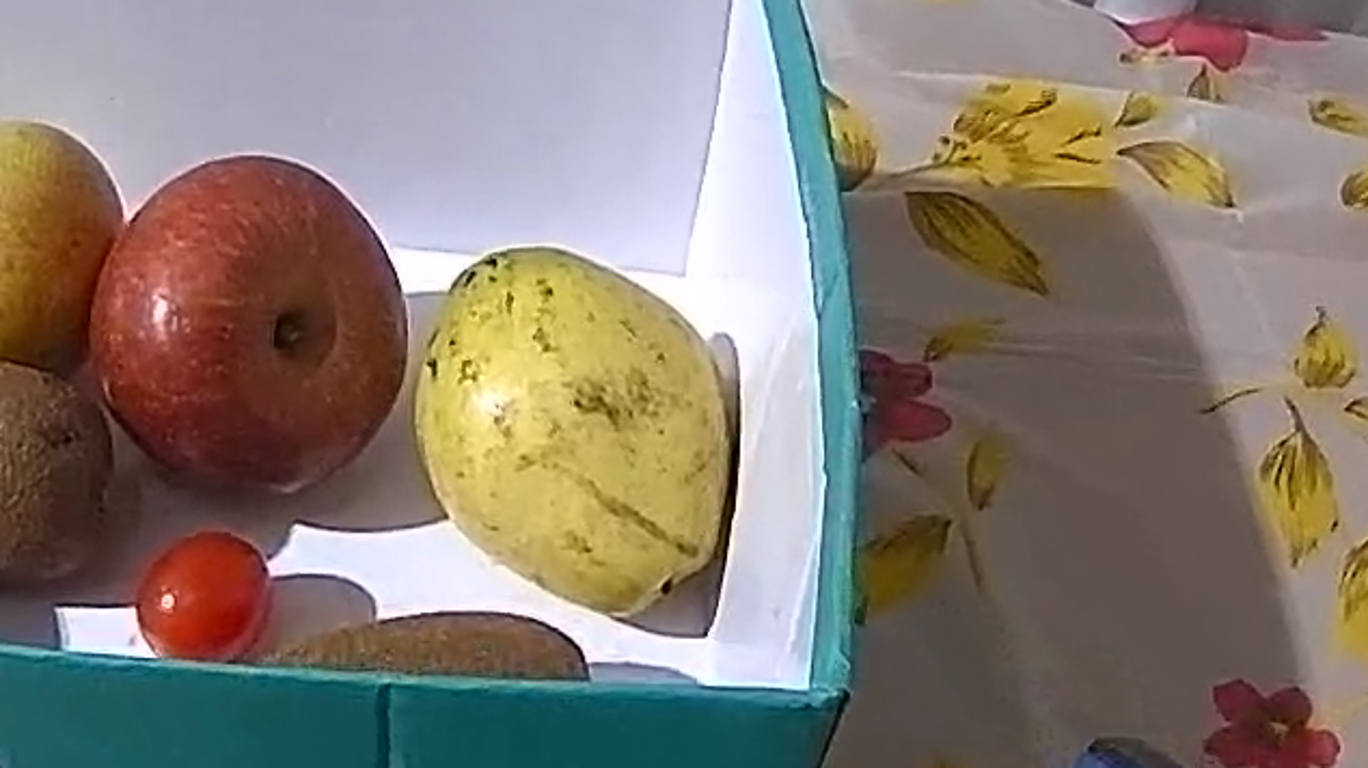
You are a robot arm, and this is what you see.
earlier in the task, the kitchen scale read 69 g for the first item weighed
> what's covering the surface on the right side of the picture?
it's a pale tablecloth with yellow and red flowers and leaves on it.
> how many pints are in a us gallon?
8 pints
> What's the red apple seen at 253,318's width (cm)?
6.5
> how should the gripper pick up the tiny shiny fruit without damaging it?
gently, with a light grip
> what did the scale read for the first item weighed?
69 g
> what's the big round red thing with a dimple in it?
an apple
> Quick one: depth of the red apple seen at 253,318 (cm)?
31.2
